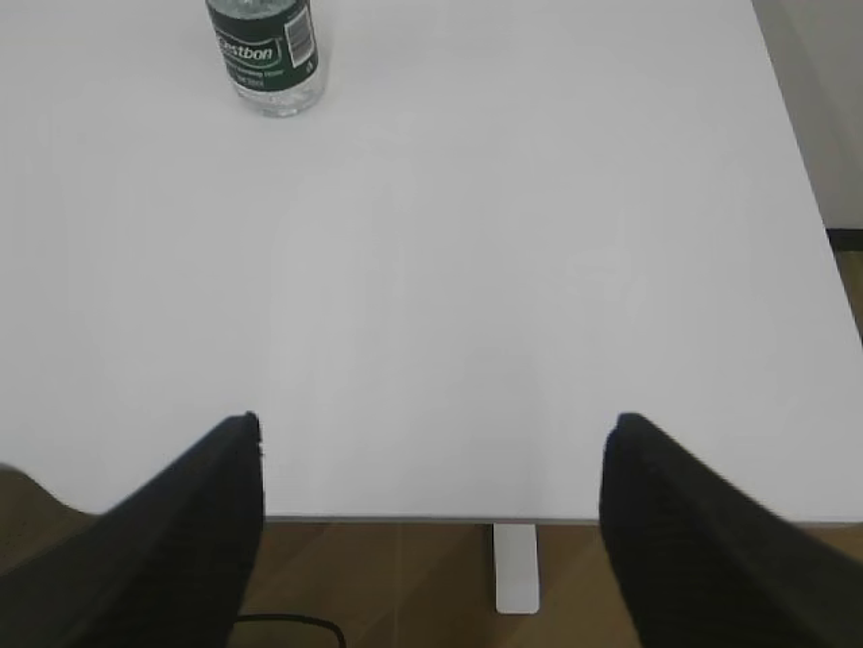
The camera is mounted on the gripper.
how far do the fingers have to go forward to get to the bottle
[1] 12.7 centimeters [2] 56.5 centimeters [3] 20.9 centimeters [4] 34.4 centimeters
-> 4
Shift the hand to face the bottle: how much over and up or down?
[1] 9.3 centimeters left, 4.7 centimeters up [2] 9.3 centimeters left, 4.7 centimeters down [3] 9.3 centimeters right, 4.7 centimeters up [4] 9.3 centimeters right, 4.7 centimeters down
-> 1
